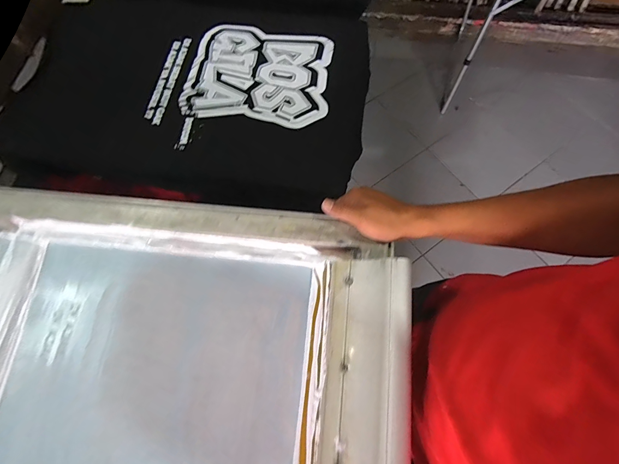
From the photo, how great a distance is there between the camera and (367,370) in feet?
1.152

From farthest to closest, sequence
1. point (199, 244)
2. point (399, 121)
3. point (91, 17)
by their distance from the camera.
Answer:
point (399, 121) → point (91, 17) → point (199, 244)

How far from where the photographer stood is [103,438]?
37.9 centimetres

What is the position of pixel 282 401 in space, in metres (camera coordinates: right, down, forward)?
(-0.032, 0.201, 0.384)

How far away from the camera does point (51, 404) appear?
39.2cm

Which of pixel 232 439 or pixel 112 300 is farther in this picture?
pixel 112 300

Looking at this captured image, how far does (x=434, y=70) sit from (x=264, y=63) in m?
1.692

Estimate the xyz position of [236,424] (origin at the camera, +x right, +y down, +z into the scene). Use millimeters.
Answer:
(-85, 227, 383)

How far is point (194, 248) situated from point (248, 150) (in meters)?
0.225

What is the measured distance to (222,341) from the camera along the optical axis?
0.418 m

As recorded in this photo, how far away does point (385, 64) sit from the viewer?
198.1 cm

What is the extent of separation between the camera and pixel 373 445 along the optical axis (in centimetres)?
32.1

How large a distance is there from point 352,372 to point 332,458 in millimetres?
89

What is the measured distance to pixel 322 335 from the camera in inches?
15.68

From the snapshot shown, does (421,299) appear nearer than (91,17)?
Yes

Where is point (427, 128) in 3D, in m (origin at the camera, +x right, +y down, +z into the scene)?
(0.617, -0.540, 1.713)

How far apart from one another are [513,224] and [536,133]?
1.763m

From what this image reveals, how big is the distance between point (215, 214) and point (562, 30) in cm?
225.8

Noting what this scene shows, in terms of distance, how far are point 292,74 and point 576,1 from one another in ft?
6.600

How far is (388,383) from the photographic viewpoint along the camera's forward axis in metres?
0.335

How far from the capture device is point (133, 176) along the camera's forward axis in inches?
22.75

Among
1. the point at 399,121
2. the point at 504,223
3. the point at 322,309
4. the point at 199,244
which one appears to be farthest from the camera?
the point at 399,121

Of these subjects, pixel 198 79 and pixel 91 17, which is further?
pixel 91 17
